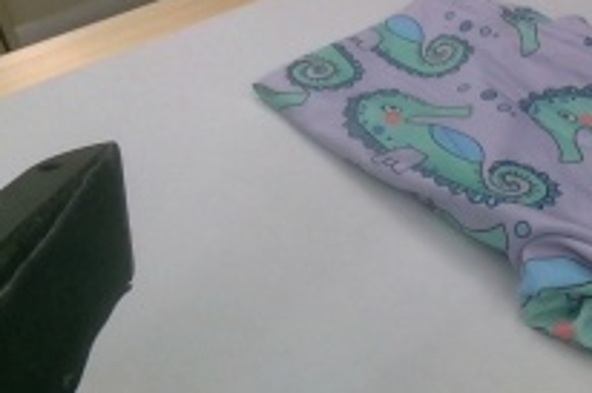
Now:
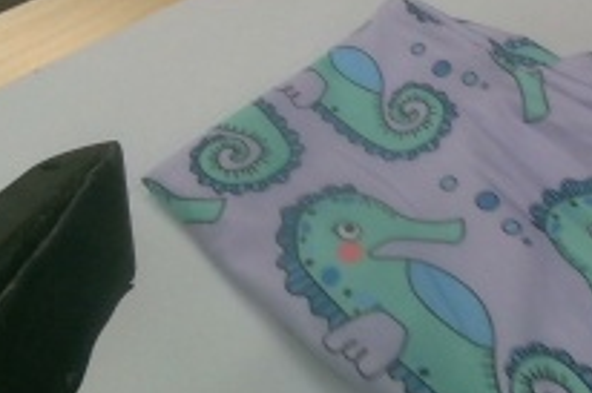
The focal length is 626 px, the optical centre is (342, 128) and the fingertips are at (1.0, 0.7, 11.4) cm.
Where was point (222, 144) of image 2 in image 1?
[308, 64]
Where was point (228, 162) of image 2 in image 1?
[312, 74]
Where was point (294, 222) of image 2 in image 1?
[356, 104]
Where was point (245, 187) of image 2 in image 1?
[323, 87]
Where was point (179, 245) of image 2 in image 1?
[274, 120]
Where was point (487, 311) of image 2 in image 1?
[481, 147]
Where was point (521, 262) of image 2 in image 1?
[508, 124]
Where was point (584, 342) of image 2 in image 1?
[544, 163]
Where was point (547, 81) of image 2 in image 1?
[539, 30]
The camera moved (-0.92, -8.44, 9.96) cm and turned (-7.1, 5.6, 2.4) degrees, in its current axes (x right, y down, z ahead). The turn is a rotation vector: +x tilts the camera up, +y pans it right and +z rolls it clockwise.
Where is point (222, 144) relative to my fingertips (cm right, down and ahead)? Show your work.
In image 1: (308, 64)
Lens distortion: small
With the camera's turn undone = (308, 64) rotated by (7.1, -5.6, -2.4) degrees = (240, -14)
Disparity in y = -14 - 144 = -158 px
Pixels from centre = -14 - 128 = -142 px
Depth = (focal length × move down - pixels from centre × move ahead) / disparity = (626 × (-8.44) - (-142) × 9.96) / (-158) = (-5283.44 - (-1414.32)) / (-158) = -3869.12 / (-158) = 24.5 cm
Right of the camera = (x - centre x) × depth / focal length = (222 - 342) × 24.5 / 626 = -4.7 cm
Down from the camera = (y - centre y) × depth / focal length = (144 - 128) × 24.5 / 626 = 0.6 cm
Offset = (right, down, depth) - fingertips = (-4.7, 0.6, 24.5) - (1.0, 0.7, 11.4) = (-5.7, -0.1, 13.1) cm
Between the fingers? no
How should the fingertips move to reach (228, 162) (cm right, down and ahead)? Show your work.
In image 1: (312, 74)
Lens distortion: small
With the camera's turn undone = (312, 74) rotated by (7.1, -5.6, -2.4) degrees = (245, -4)
Disparity in y = -4 - 162 = -166 px
Pixels from centre = -4 - 128 = -132 px
Depth = (focal length × move down - pixels from centre × move ahead) / disparity = (626 × (-8.44) - (-132) × 9.96) / (-166) = (-5283.44 - (-1314.72)) / (-166) = -3968.72 / (-166) = 23.9 cm
Right of the camera = (x - centre x) × depth / focal length = (228 - 342) × 23.9 / 626 = -4.4 cm
Down from the camera = (y - centre y) × depth / focal length = (162 - 128) × 23.9 / 626 = 1.3 cm
Offset = (right, down, depth) - fingertips = (-4.4, 1.3, 23.9) - (1.0, 0.7, 11.4) = (-5.4, 0.6, 12.5) cm
Between the fingers? no
